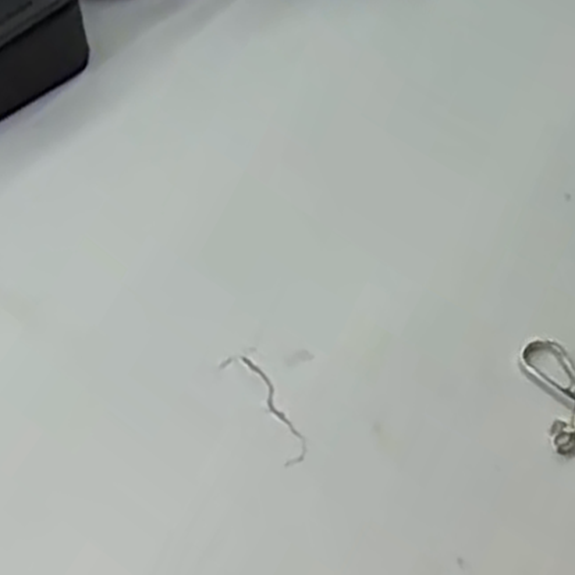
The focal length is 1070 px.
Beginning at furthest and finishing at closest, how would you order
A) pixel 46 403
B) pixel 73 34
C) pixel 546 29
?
pixel 546 29
pixel 73 34
pixel 46 403

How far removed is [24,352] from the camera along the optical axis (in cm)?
34.0

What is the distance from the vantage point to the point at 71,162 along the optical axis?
40.7cm

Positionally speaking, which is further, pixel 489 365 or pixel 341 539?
pixel 489 365

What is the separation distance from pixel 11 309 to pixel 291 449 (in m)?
0.108

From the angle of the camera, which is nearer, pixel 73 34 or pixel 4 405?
pixel 4 405

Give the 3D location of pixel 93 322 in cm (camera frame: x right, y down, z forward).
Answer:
(-6.4, 1.1, 35.0)

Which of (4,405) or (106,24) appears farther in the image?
(106,24)

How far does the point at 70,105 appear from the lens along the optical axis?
42.4 centimetres

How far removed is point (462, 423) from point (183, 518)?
0.086m

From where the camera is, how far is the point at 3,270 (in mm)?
364

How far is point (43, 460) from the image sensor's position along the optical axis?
1.026 ft

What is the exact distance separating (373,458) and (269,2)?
241 millimetres

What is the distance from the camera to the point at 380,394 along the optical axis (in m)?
0.325

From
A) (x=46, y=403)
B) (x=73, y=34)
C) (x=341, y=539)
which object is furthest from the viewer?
(x=73, y=34)

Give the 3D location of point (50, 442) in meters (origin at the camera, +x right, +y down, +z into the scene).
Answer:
(-0.070, 0.046, 0.316)

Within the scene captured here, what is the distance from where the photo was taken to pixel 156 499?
0.302 meters

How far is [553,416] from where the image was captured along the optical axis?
1.035 ft

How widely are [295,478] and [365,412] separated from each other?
0.099 ft

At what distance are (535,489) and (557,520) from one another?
0.011 meters

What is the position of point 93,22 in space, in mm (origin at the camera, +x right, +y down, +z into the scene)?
(-83, -114, 448)

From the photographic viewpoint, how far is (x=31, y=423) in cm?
32.1

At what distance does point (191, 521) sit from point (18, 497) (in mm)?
51
